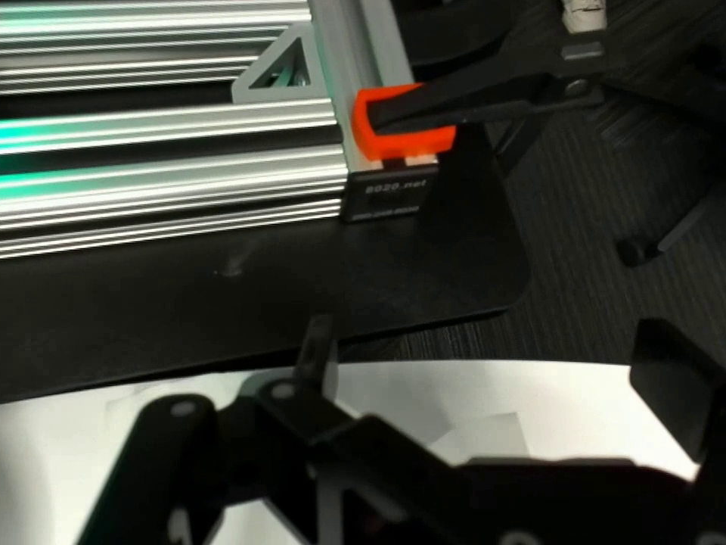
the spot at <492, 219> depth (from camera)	261 millimetres.
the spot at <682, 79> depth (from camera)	1327 millimetres.
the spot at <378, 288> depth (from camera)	239 millimetres.
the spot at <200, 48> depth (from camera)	237 millimetres.
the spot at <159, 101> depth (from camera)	252 millimetres.
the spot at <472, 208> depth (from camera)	261 millimetres.
